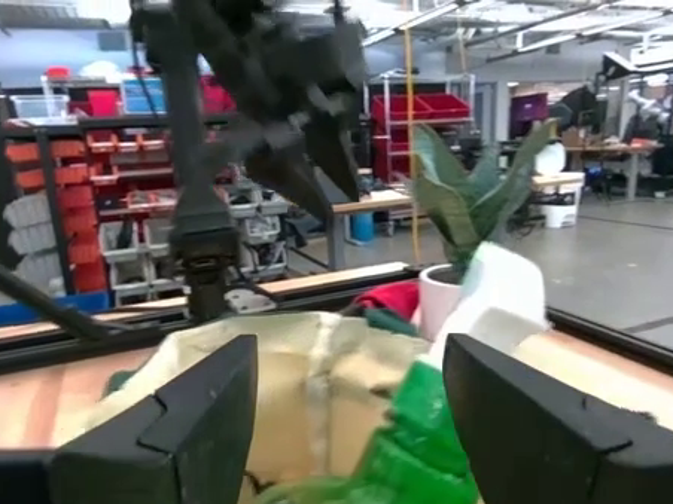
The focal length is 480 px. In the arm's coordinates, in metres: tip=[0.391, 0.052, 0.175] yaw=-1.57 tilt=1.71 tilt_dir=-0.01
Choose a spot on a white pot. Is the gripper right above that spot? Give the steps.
White pot: at (439, 295)
Spot straight below the gripper: below the image
Offset right in the image ≈ 0.124 m
Offset up in the image ≈ 0.400 m
Image right, in the arm's axes = (cos(yaw), sin(yaw)) = (cos(-1.57), sin(-1.57)) = (0.001, -1.000)
Image up, in the arm's axes = (-sin(yaw), cos(yaw)) = (1.000, 0.001)
Move = offset right · image right + offset up · image up = 0.124 · (0.001, -1.000) + 0.400 · (1.000, 0.001) = (0.400, -0.124) m
New position = tip + move = (0.391, 0.052) + (0.400, -0.124) = (0.791, -0.072) m
Length of the move = √(0.400² + (-0.124)²) = 0.419 m
Lined up (within 0.02 m)? 0.419 ≥ 0.02, so no
